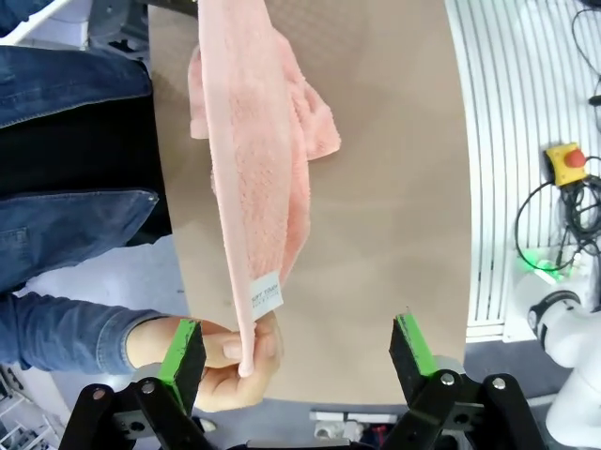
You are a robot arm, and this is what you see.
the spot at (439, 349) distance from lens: 24.5 inches
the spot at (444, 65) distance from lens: 19.6 inches
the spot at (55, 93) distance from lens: 15.9 inches
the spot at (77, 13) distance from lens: 58.1 inches
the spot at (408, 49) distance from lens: 20.0 inches
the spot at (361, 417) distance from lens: 67.8 inches
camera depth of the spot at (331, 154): 23.1 inches
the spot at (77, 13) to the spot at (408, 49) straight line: 83.6 inches
